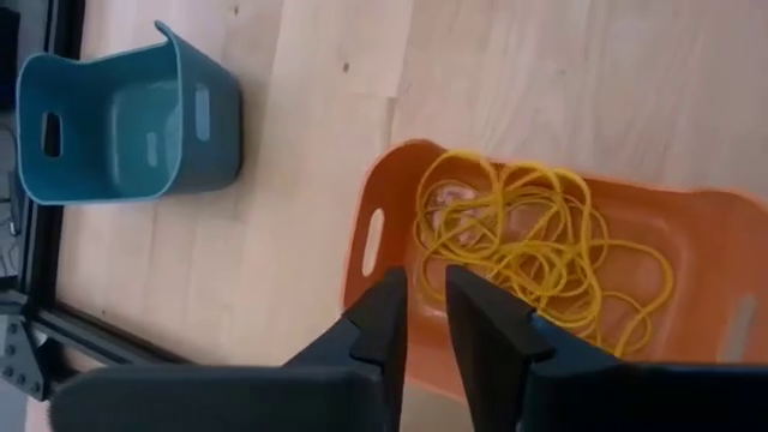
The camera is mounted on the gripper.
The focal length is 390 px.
**Determine whether the teal basket at [129, 114] is within 70 centimetres of the end-effector fingertips.**
yes

